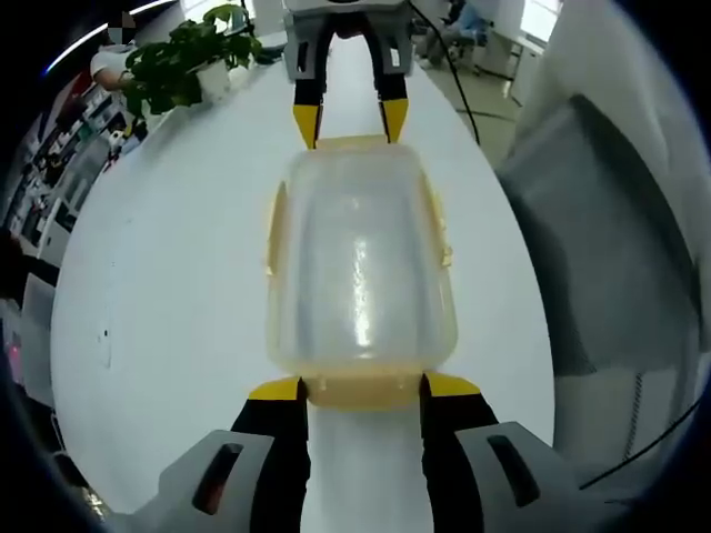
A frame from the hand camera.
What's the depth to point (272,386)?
8.9 cm.

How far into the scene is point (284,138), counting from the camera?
29.9 cm.

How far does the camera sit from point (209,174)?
28.2 cm.

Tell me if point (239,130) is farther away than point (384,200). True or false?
True.

